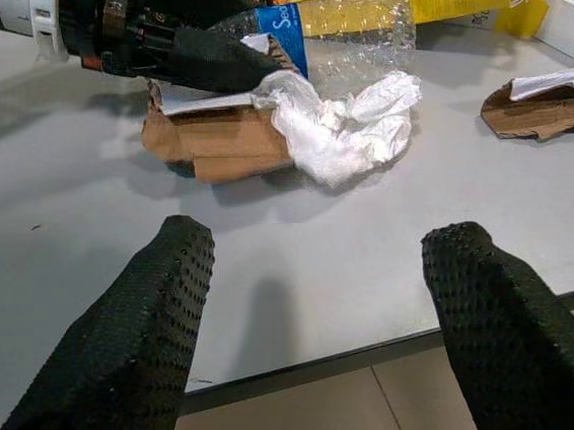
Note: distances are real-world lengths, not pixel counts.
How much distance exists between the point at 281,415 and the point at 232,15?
8.00 inches

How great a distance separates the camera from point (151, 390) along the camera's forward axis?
6.5cm

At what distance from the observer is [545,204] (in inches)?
7.46

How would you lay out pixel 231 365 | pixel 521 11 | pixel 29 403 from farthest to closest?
pixel 521 11
pixel 231 365
pixel 29 403

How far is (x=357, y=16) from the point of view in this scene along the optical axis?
0.729ft

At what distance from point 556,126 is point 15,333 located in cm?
27.3

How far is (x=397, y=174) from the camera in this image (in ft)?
0.673

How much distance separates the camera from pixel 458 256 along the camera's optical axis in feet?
0.282

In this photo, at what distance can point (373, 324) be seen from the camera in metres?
0.153

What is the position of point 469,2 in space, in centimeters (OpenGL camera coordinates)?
(11.6, 13.5, -25.4)

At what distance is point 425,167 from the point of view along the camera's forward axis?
0.686ft

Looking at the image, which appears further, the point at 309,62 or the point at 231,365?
the point at 309,62

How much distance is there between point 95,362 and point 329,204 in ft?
0.475

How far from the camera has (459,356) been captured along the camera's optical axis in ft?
0.275

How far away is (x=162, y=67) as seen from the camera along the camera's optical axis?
18.3cm

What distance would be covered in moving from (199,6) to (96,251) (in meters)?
0.147

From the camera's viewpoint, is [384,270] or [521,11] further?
[521,11]

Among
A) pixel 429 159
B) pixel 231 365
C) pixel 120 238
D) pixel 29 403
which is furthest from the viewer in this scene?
pixel 429 159

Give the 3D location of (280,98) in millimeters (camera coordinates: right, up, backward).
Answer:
(-3, 55, -191)

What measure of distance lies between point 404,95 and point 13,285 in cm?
19.2

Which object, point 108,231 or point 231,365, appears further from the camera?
point 108,231

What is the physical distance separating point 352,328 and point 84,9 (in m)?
0.172

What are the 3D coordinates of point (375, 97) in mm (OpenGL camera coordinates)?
(44, 58, -202)
